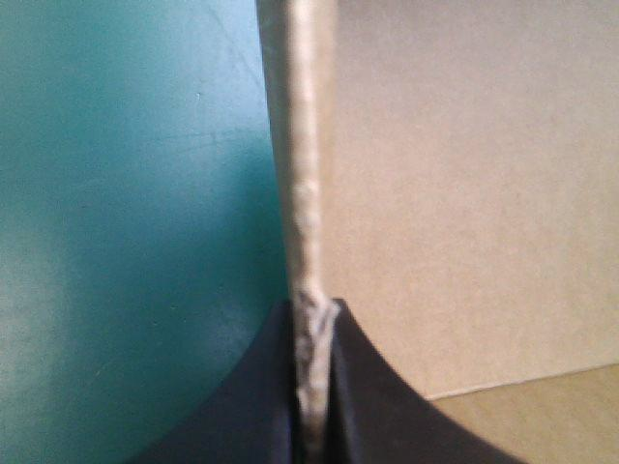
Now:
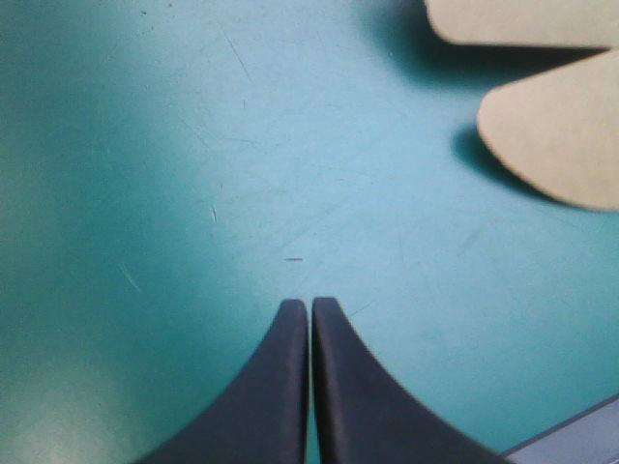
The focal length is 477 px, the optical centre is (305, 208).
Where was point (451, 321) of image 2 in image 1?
out of view
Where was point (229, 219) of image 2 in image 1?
out of view
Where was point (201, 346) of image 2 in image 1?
out of view
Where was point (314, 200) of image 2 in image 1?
out of view
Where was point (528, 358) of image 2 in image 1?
out of view
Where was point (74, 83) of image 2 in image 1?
[65, 396]
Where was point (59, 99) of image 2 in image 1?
[45, 410]
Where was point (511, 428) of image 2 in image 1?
out of view
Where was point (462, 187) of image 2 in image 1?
out of view
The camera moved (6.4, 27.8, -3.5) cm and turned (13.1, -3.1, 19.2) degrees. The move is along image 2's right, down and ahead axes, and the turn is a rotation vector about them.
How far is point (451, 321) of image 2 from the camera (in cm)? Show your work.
In image 1: out of view, so can't triangulate
Depth by eye ≈ 25.4 cm
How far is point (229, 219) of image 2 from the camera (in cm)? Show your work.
In image 1: out of view, so can't triangulate
Depth by eye ≈ 26.4 cm
